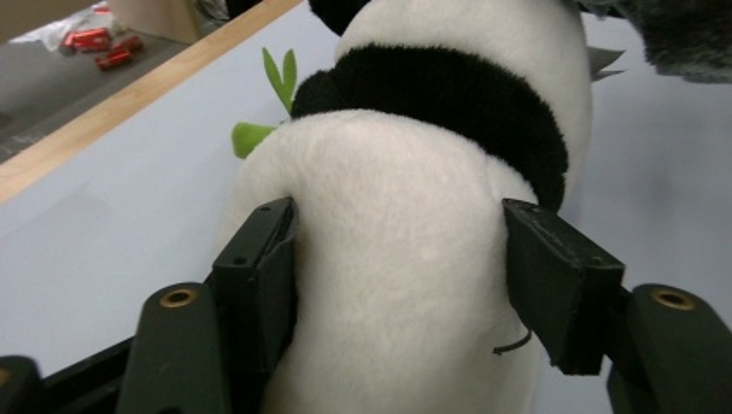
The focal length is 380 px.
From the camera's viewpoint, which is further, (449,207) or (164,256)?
(164,256)

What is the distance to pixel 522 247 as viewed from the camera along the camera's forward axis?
0.087 metres

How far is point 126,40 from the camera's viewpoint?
5.670ft

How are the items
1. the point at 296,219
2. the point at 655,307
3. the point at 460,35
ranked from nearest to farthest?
the point at 655,307
the point at 296,219
the point at 460,35

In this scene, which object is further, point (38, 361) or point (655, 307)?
point (38, 361)

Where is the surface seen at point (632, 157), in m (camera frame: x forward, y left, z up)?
(0.283, -0.203, 0.038)

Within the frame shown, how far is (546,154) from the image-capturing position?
5.36 inches

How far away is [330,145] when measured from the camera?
119mm

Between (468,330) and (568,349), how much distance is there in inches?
1.65

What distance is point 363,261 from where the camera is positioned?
109mm

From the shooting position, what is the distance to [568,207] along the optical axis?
0.252 meters

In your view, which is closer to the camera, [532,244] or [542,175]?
[532,244]

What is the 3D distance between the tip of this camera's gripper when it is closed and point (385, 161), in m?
0.022

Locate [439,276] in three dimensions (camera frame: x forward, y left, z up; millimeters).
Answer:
(108, -21, -20)

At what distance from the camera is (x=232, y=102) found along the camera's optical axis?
0.334 meters

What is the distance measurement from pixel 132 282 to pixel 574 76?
249 mm

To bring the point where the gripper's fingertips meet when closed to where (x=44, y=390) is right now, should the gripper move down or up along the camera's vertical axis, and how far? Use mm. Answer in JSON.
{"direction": "down", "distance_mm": 20}

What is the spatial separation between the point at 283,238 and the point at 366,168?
40 mm

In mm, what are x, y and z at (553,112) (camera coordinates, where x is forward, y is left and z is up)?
(138, -69, 35)

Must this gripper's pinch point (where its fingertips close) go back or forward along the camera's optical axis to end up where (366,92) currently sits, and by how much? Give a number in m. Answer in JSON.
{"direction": "forward", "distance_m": 0.025}

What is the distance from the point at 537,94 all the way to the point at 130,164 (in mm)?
283

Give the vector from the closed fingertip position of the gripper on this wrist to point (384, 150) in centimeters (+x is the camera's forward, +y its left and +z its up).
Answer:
(0.2, 0.4, 2.5)

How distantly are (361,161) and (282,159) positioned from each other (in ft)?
0.078

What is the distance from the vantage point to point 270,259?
2.87 inches

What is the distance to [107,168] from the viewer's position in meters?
0.282

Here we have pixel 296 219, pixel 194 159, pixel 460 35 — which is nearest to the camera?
pixel 296 219

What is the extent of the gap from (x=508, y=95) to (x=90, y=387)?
138mm
